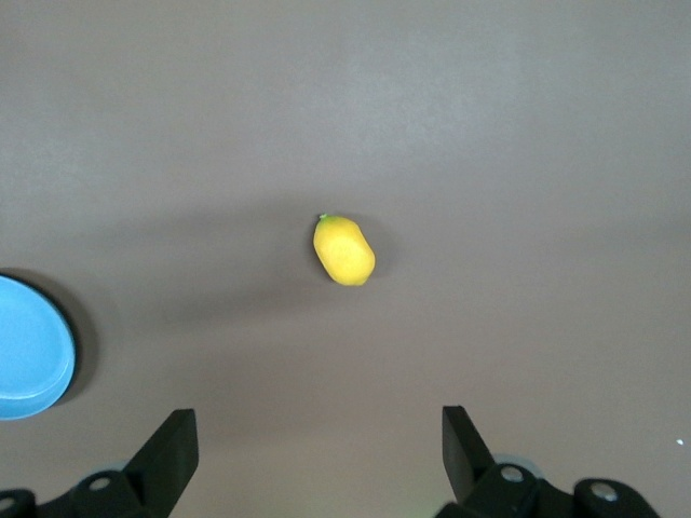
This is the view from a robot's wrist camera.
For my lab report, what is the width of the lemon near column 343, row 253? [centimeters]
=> About 5.7 cm.
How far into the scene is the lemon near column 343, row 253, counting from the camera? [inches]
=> Its depth is about 18.3 in.
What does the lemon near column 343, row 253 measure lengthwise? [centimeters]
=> around 9.3 cm
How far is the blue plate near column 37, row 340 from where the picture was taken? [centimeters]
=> Depth: 53.0 cm.
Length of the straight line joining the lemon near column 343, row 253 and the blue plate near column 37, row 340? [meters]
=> Around 0.414 m.
